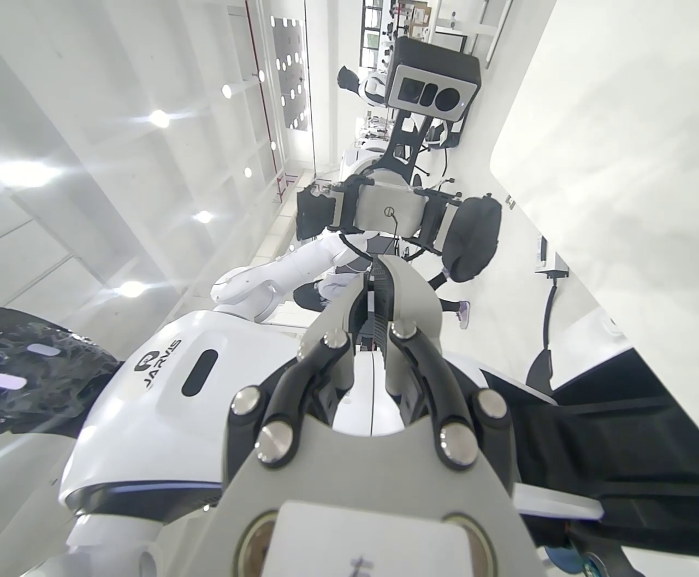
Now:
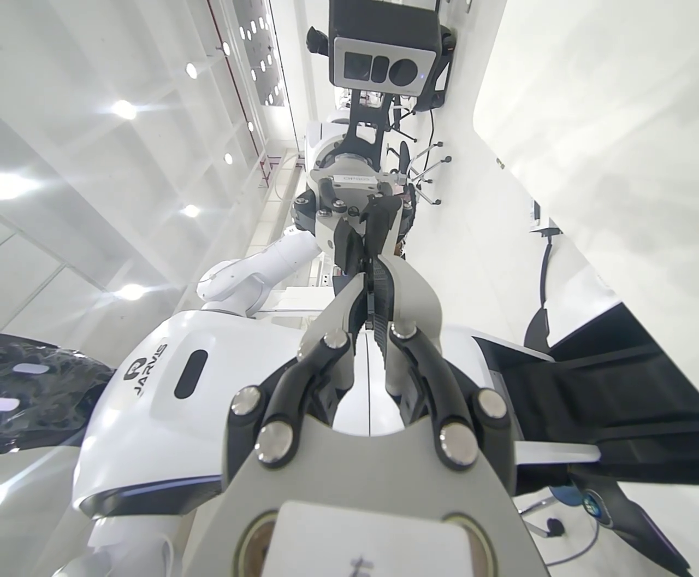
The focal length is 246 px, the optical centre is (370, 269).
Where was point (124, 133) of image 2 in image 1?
[154, 139]
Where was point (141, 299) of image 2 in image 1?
[139, 297]
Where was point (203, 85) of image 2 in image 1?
[236, 105]
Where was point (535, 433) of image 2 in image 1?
[534, 479]
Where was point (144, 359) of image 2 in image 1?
[157, 352]
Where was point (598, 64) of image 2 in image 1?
[614, 126]
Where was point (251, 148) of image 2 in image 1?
[270, 165]
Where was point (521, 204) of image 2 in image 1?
[528, 244]
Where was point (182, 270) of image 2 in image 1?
[184, 272]
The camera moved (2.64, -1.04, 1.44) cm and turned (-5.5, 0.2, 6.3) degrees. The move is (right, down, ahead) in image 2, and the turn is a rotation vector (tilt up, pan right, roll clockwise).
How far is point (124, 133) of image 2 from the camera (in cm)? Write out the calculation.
In image 1: (154, 139)
Lens distortion: small
With the camera's turn undone = (154, 139) rotated by (5.5, -0.2, -6.3) degrees = (126, 133)
Parallax in x = 126 - 124 = 2 px, too small to triangulate
Depth by eye ≈ 390.9 cm
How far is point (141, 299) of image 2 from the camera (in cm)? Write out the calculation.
In image 1: (139, 297)
Lens distortion: small
With the camera's turn undone = (139, 297) rotated by (5.5, -0.2, -6.3) degrees = (143, 298)
Parallax in x = 143 - 141 = 2 px, too small to triangulate
Depth by eye ≈ 441.2 cm
